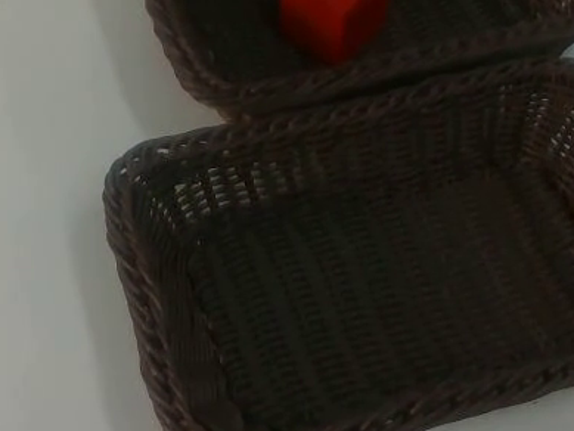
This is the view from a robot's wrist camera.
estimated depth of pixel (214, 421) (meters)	0.415
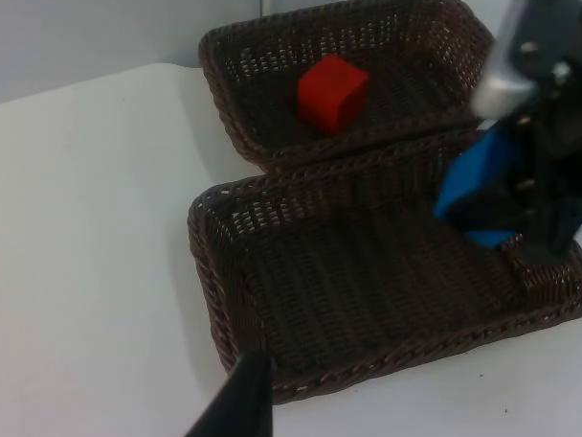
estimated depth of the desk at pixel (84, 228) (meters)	0.548
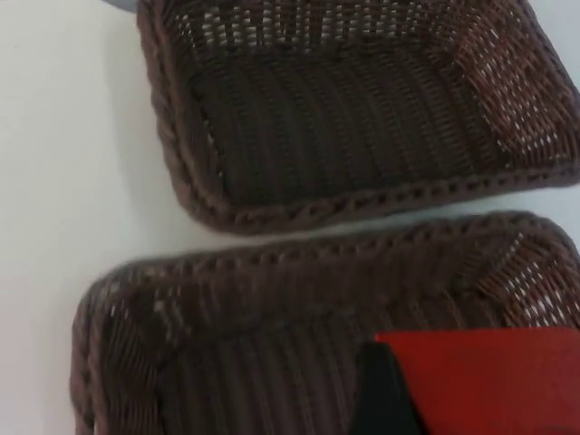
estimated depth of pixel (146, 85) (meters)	0.409
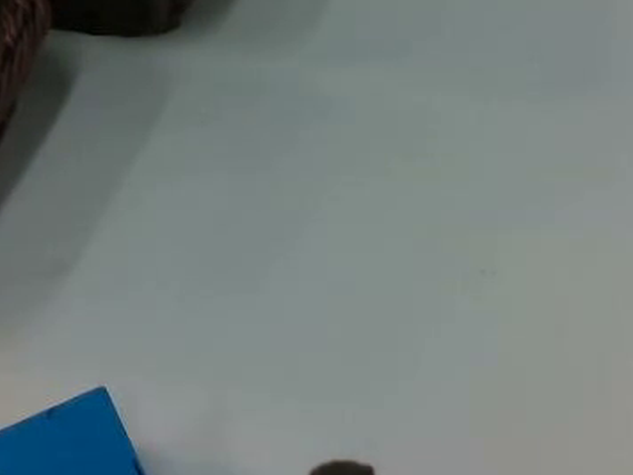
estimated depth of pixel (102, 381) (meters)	0.455
